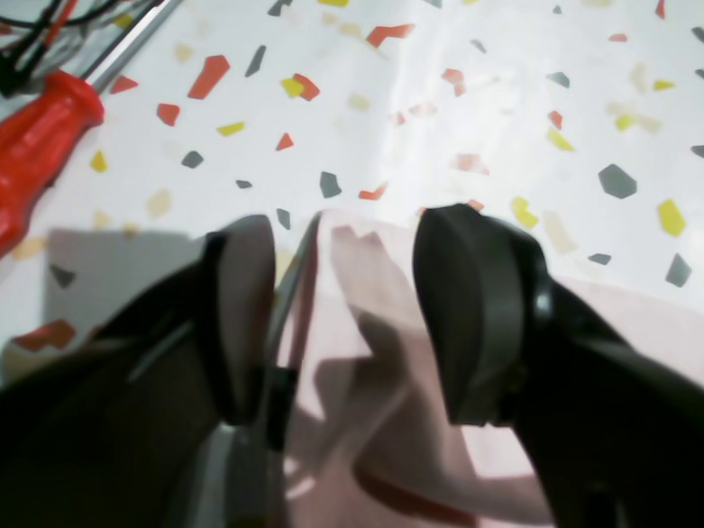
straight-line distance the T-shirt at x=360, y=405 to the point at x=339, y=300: 3 centimetres
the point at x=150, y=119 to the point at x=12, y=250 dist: 6 centimetres
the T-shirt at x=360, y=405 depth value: 14 centimetres
